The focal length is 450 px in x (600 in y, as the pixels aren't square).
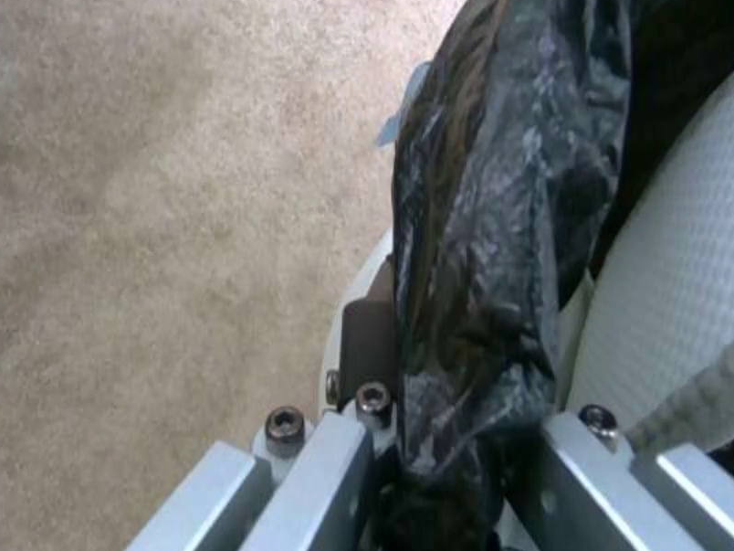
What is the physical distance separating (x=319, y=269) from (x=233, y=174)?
0.407 ft

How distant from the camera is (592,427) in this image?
93mm

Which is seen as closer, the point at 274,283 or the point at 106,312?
the point at 106,312

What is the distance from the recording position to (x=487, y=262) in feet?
0.257

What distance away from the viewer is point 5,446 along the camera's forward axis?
1.149 ft

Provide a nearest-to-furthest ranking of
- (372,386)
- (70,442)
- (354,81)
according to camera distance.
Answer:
(372,386), (70,442), (354,81)

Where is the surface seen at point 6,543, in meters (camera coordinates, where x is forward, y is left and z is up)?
(0.331, 0.273, -0.152)

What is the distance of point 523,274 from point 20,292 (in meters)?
0.457

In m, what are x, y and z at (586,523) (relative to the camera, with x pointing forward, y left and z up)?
(0.074, -0.037, -0.031)

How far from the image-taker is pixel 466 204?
82mm

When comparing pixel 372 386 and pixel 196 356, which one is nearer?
pixel 372 386

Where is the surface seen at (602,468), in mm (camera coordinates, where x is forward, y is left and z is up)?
(76, -41, -25)

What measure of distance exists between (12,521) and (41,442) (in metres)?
0.046

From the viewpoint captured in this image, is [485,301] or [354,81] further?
[354,81]

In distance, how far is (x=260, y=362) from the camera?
0.441 meters

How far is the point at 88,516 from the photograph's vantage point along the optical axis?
1.159ft

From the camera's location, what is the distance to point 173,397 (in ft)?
1.325

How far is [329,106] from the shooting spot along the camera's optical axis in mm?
580

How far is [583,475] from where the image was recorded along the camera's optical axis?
75 mm

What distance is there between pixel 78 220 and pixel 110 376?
0.123 m

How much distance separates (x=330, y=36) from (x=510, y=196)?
1.955 feet

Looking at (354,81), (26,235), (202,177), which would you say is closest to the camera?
(26,235)

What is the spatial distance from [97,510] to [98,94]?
31.9 centimetres
